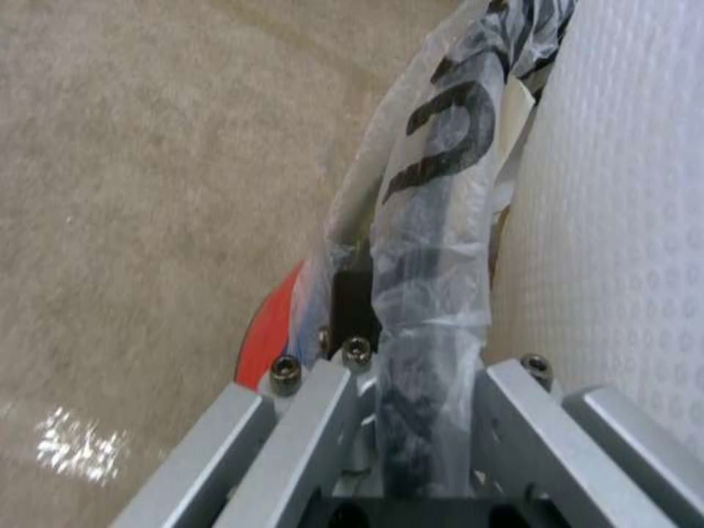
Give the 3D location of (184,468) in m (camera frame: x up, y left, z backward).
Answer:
(-0.029, 0.031, -0.065)

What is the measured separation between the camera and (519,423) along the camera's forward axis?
0.075 m

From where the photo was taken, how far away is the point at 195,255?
463mm

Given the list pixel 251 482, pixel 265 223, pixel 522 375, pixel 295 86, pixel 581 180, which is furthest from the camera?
pixel 295 86

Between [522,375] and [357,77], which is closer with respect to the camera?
[522,375]

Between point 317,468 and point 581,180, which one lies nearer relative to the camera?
point 317,468

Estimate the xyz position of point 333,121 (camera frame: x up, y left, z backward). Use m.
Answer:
(0.188, 0.032, -0.645)

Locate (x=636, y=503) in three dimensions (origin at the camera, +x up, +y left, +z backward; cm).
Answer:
(-3.0, -4.6, -5.7)

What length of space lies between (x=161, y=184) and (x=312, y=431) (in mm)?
497

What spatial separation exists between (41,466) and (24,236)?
20.0 cm

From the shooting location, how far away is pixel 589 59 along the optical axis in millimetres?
115

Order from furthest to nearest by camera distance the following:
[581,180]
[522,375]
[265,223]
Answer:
[265,223] > [581,180] > [522,375]

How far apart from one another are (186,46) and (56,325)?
39.6 cm

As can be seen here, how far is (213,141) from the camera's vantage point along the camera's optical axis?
0.542m

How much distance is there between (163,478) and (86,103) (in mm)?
589

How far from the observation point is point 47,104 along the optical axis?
48.3 centimetres

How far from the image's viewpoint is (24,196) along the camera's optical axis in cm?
42.6

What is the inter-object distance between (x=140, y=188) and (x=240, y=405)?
482mm

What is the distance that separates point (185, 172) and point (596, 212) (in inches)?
20.03

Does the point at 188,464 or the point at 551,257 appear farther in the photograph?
the point at 551,257

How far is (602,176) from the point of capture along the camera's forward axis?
110 mm

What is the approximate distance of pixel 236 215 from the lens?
1.656 feet

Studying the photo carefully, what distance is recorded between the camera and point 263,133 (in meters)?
0.579
